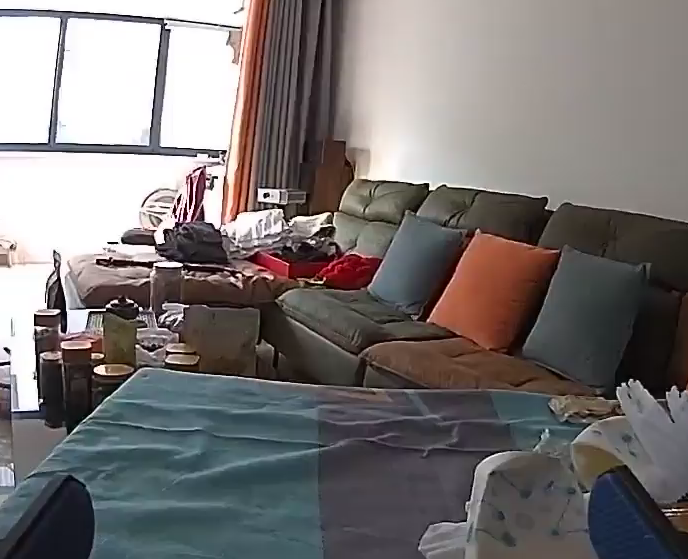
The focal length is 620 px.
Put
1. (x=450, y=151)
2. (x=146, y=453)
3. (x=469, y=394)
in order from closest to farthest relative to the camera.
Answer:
(x=146, y=453), (x=469, y=394), (x=450, y=151)

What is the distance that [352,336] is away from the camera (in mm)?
2139

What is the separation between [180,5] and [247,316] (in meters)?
4.46

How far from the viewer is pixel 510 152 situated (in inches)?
107.41

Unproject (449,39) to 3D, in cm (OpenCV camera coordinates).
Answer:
(57.2, -130.6, 313.6)

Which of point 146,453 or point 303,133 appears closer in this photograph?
point 146,453

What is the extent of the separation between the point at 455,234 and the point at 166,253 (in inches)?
61.76

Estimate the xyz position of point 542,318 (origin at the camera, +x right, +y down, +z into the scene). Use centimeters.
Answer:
(64.0, 12.3, 191.2)

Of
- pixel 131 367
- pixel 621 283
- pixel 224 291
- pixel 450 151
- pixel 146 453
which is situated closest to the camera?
pixel 146 453

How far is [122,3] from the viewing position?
465.7 cm

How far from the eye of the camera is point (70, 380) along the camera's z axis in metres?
1.17

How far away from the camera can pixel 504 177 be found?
9.054ft

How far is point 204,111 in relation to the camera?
213.09 inches

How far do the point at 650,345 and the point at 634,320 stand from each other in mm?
124

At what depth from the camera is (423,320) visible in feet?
7.90

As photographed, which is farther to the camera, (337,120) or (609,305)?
(337,120)

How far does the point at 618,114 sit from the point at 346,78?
7.646 ft

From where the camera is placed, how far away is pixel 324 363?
7.464 feet

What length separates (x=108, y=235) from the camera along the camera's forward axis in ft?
16.66

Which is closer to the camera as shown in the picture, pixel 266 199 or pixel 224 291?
pixel 224 291

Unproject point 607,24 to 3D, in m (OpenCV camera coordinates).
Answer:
(1.082, -1.057, 2.214)

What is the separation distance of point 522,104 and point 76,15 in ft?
13.21

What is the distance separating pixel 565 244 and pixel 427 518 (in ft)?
6.36
